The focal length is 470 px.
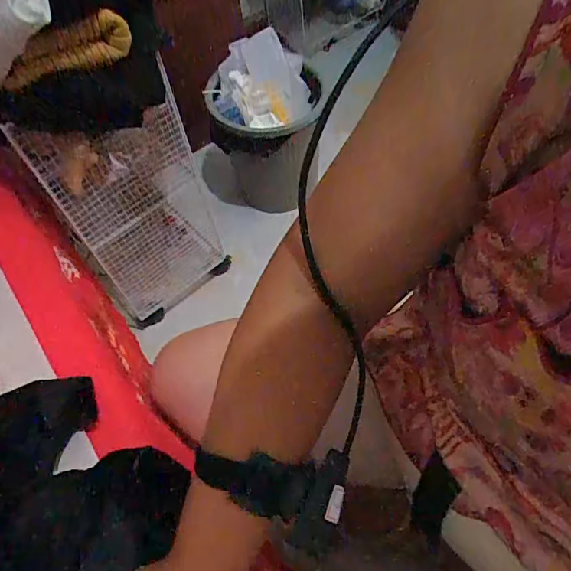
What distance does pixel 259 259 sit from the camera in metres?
1.14

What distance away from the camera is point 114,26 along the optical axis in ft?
1.74

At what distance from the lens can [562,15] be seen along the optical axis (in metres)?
0.18

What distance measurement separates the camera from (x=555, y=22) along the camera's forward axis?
0.18 meters

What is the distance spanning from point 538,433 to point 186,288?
2.888 ft

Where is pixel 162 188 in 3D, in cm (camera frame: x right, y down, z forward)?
(-22.0, -17.3, 85.0)

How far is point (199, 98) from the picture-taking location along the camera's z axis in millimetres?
1000

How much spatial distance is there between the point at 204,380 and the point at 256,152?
1.971ft

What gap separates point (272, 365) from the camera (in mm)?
352

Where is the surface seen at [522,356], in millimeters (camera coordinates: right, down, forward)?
(117, 35, 235)

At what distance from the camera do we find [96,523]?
371 millimetres

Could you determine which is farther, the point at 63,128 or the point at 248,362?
the point at 63,128

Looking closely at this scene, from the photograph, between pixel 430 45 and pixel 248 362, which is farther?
pixel 248 362

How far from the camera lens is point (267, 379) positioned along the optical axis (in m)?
0.35

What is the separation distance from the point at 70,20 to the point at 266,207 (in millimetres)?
781

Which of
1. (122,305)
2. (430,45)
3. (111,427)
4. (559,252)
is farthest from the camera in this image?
(122,305)

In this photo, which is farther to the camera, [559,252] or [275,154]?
[275,154]

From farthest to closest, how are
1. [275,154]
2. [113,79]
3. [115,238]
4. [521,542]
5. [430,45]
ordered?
[275,154] → [115,238] → [113,79] → [521,542] → [430,45]

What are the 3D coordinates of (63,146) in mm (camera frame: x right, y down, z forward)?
(-303, -190, 648)

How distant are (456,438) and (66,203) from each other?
61.4cm

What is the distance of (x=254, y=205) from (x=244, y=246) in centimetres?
18.3

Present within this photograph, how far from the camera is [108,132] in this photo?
695 mm

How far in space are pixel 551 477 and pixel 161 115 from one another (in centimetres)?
67.2
